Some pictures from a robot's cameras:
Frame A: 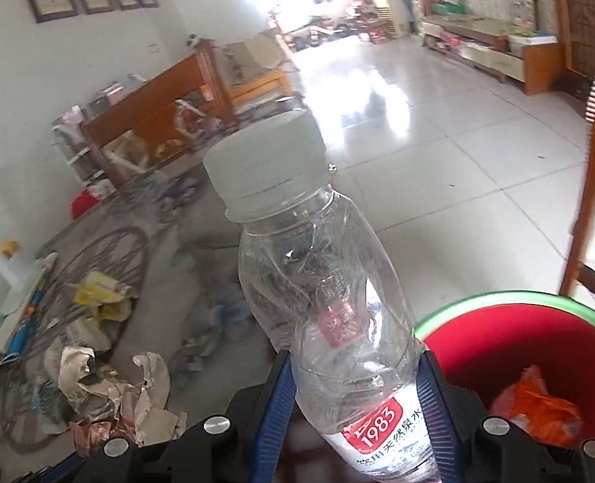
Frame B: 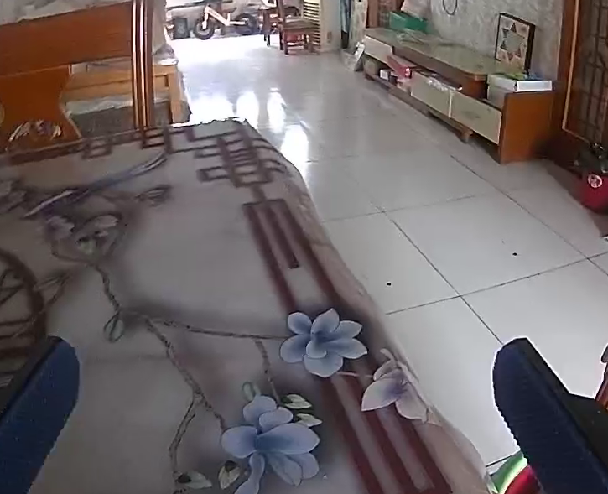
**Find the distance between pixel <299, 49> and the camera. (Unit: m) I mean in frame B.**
From the lens, pixel <299, 49> is about 4.89 metres away.

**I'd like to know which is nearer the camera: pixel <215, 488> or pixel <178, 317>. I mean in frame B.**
Between pixel <215, 488> and pixel <178, 317>, the one more in the foreground is pixel <215, 488>.

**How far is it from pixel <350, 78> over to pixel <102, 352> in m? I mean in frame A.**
The distance separating pixel <350, 78> and pixel <102, 352> is roughly 3.45 metres.

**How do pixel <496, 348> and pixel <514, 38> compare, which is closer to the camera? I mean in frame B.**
Between pixel <496, 348> and pixel <514, 38>, the one closer to the camera is pixel <496, 348>.

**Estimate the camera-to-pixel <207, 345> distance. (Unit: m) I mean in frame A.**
The camera sees pixel <207, 345> at a depth of 0.29 metres.

